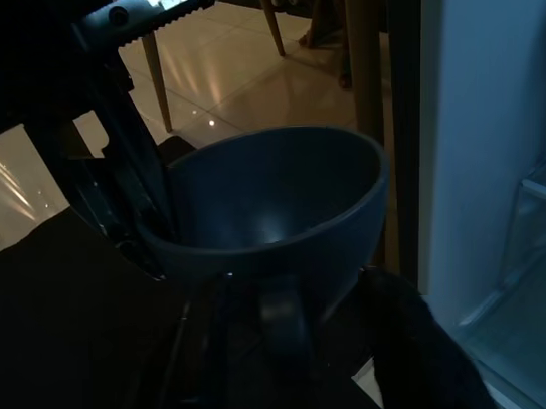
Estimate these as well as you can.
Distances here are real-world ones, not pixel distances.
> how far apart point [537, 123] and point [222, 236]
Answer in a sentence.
The estimated distance from point [222, 236] to point [537, 123] is 10.9 inches.
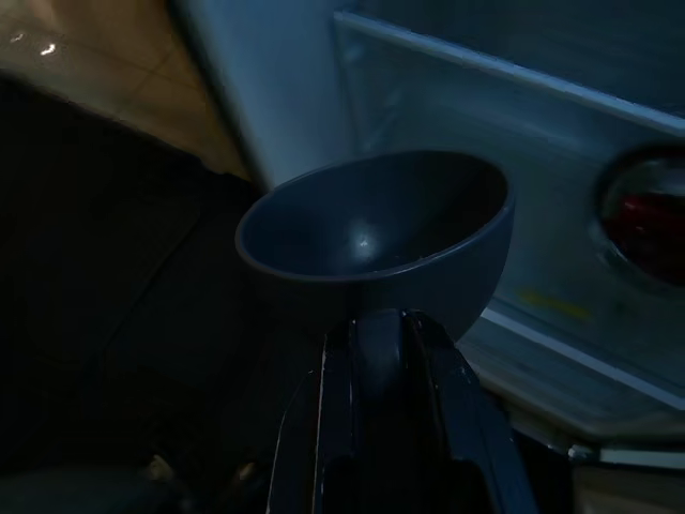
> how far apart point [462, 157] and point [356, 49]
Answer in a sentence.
The estimated distance from point [356, 49] to point [462, 157] is 10.2 inches.
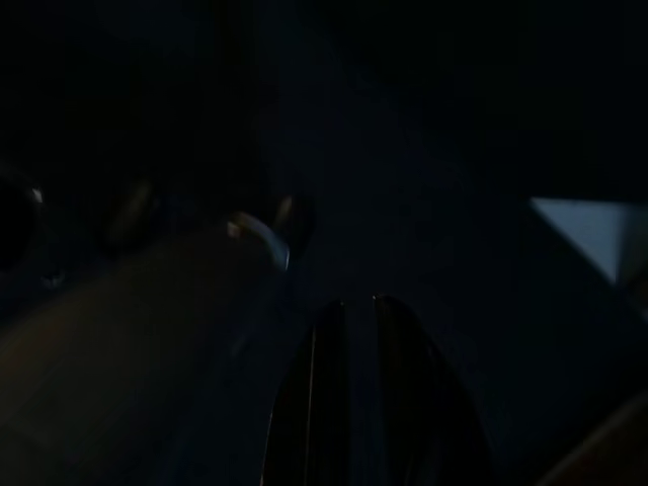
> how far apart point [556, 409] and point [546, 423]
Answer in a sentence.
The estimated distance from point [546, 423] to point [556, 409] is 1.3 inches.
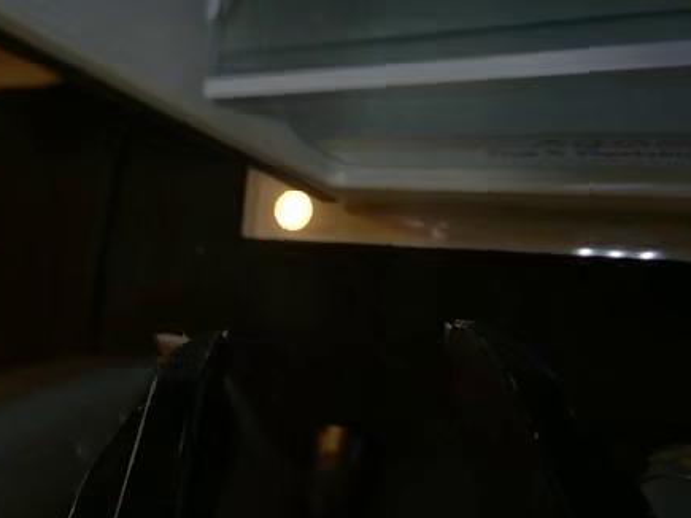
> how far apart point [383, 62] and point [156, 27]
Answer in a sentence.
The estimated distance from point [156, 27] to point [383, 62] is 5.4 inches.
